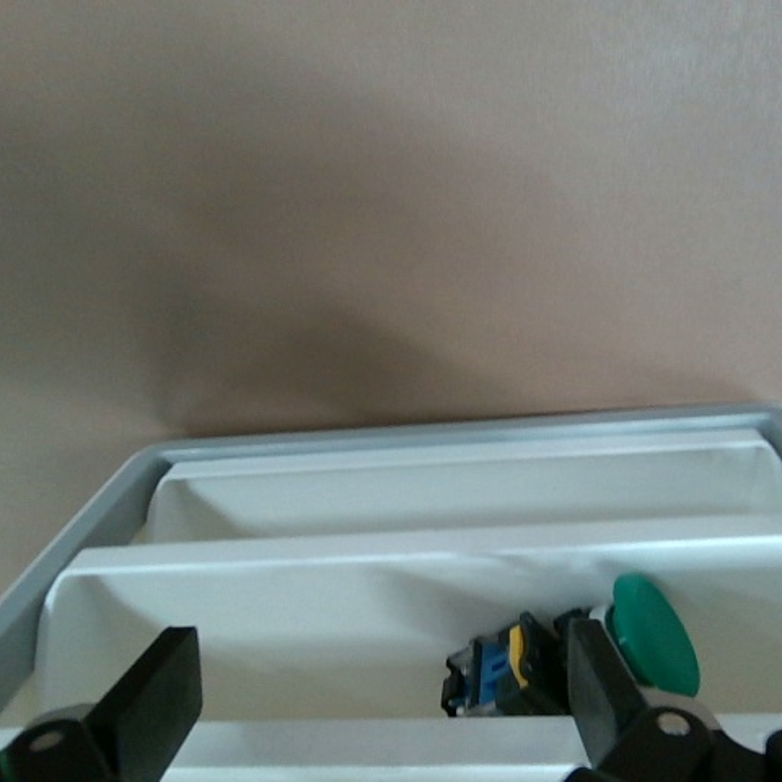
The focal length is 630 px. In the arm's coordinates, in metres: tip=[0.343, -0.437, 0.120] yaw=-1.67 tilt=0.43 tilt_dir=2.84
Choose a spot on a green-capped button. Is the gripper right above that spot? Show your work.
Green-capped button: at (645, 628)
Going straight down, the gripper lands at: (430, 398)
Gap right in the image ≈ 0.072 m
Gap up in the image ≈ -0.016 m
Image right, in the arm's axes = (cos(yaw), sin(yaw)) = (cos(-1.67), sin(-1.67)) = (-0.099, -0.995)
Image up, in the arm's axes = (-sin(yaw), cos(yaw)) = (0.995, -0.099)
Move = gap right × image right + gap up × image up = 0.072 × (-0.099, -0.995) + (-0.016) × (0.995, -0.099) = (-0.023, -0.070) m
New position = tip + move = (0.343, -0.437) + (-0.023, -0.070) = (0.320, -0.507) m
Length of the move = √((-0.023)² + (-0.070)²) = 0.074 m
Lined up (within 0.02 m)? 0.074 ≥ 0.02, so no
